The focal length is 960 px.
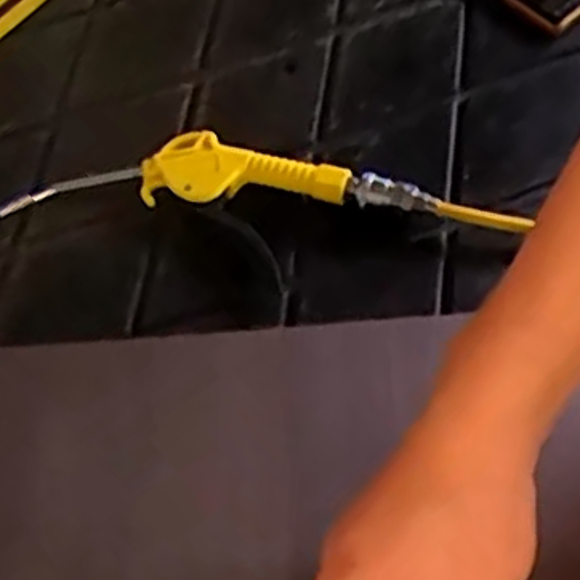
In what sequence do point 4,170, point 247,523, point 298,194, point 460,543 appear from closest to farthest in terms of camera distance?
point 460,543, point 247,523, point 298,194, point 4,170

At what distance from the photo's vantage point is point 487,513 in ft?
1.247

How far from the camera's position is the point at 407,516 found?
38.7 cm

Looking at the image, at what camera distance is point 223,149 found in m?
0.598

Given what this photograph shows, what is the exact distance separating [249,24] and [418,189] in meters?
0.196

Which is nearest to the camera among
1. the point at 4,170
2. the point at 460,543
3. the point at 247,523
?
the point at 460,543

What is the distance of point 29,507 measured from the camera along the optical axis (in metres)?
0.491

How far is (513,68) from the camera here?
0.642m

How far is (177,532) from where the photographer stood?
1.604ft

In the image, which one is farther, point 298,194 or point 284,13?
point 284,13

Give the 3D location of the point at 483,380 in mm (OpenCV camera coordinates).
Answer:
(78, 37, 389)

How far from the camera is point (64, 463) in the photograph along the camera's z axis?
0.504 m

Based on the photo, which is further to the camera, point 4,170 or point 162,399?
point 4,170

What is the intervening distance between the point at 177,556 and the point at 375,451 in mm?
114

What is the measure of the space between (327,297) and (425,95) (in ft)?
0.548

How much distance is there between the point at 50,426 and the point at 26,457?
0.020m

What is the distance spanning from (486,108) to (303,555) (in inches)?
12.47

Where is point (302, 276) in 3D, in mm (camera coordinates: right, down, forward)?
(7, -8, 577)

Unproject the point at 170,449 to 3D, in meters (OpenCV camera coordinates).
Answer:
(-0.063, 0.084, 0.510)

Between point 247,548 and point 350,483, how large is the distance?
0.062 m

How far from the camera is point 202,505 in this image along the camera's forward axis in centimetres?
49.5

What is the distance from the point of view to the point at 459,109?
0.630 m

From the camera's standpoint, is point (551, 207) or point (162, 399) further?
point (162, 399)
